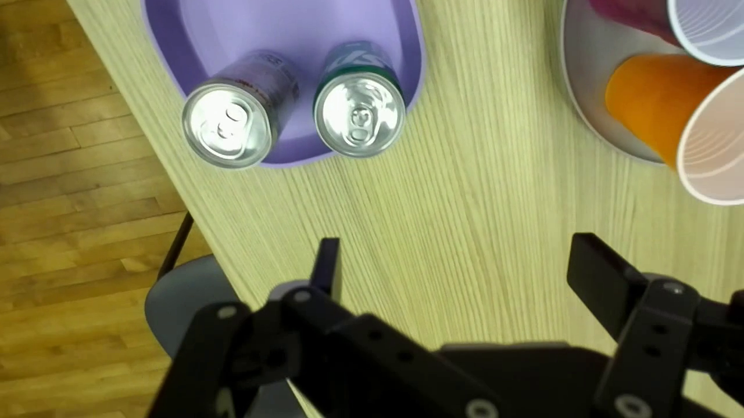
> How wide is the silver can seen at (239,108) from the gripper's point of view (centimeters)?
I'd estimate 5.2 cm.
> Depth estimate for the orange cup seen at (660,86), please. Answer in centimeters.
The depth is 28.5 cm.
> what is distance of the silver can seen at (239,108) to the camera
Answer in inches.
Maybe 9.7 in.
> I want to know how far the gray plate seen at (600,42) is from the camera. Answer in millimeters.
Roughly 330 mm from the viewpoint.
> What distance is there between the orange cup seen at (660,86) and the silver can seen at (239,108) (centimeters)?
Looks like 27.2 cm.
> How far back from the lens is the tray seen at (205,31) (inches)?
Close to 13.0 in.
